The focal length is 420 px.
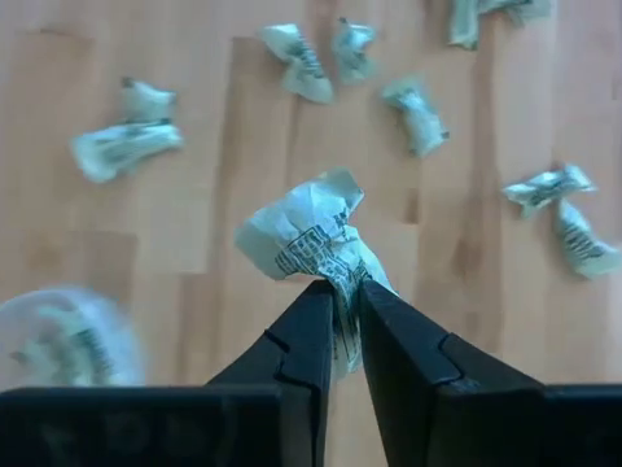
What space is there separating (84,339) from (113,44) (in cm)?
18.3

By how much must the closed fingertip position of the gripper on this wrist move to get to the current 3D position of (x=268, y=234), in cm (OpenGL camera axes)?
(-2.2, 1.8, -0.3)

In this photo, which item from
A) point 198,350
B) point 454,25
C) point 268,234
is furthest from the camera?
point 454,25

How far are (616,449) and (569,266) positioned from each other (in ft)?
0.91

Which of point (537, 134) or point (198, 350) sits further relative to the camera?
point (537, 134)

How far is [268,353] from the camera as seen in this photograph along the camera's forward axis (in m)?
0.07

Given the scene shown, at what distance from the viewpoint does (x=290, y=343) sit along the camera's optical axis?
0.234ft

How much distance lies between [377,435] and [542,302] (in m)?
0.14

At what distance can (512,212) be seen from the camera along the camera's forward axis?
274mm

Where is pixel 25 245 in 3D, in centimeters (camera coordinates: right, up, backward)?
(-17.3, -0.7, -25.4)

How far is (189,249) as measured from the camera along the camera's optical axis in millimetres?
260

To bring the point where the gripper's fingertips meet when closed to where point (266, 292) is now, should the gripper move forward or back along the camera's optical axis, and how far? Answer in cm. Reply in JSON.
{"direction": "forward", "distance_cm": 15.2}

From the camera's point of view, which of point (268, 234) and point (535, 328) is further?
point (535, 328)

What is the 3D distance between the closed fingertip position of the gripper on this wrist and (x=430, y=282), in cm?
17.1

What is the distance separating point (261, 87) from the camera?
0.889 feet

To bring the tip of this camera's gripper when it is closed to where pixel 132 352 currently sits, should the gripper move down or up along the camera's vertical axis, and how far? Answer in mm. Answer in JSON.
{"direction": "down", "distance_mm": 53}

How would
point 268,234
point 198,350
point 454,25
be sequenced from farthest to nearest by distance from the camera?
point 454,25
point 198,350
point 268,234

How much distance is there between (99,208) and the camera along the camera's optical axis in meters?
0.26

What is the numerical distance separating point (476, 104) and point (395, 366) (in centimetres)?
24.7

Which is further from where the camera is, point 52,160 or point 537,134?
point 537,134

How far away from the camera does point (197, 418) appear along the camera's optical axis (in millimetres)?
35

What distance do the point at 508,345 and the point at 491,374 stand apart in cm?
23.2

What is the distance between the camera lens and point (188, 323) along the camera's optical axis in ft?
0.84

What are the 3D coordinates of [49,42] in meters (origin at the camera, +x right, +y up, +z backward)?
(-0.165, 0.121, -0.265)

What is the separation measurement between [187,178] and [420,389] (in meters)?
0.23

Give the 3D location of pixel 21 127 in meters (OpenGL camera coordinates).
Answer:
(-0.179, 0.065, -0.259)

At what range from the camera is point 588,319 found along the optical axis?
27.1cm
